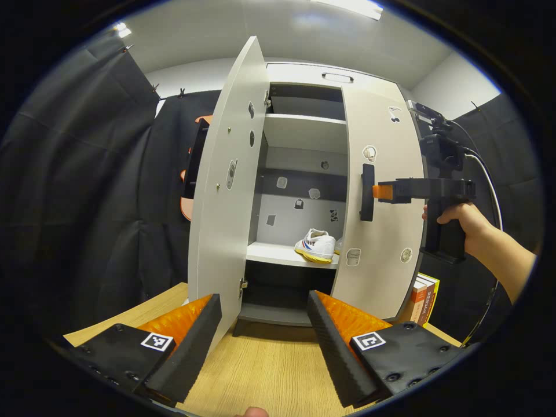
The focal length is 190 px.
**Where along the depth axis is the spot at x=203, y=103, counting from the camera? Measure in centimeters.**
92.2

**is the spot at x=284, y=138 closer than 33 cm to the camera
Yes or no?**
No.

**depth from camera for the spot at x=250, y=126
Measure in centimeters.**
32.7

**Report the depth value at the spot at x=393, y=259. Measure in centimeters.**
40.1

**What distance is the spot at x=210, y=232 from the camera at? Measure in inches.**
8.7

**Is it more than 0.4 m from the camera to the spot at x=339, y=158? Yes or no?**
Yes.

